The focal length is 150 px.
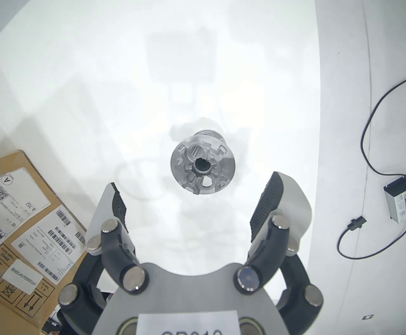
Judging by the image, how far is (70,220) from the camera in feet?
0.878

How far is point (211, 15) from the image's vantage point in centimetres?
12.6

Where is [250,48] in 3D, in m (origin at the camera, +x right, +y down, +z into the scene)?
(0.048, -0.104, 0.133)

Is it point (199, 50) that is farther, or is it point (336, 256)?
point (336, 256)

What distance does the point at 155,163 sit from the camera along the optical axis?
20.4 cm

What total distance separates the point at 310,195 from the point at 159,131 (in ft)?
0.665

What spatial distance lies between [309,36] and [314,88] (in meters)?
0.045

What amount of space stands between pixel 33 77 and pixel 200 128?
0.712ft

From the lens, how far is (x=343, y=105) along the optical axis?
0.632 metres

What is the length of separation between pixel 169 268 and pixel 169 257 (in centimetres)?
3.9

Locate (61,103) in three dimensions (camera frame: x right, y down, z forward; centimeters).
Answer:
(-17.0, -7.6, 18.5)

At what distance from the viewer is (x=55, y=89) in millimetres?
177

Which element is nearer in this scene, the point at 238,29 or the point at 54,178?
the point at 238,29

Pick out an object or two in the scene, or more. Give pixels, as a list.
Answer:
- grey metal toothed wheel (203,165)

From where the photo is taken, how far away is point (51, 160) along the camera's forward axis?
23.1 centimetres

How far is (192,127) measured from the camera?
174mm

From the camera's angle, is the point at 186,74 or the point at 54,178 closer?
the point at 186,74

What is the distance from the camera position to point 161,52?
14.5cm
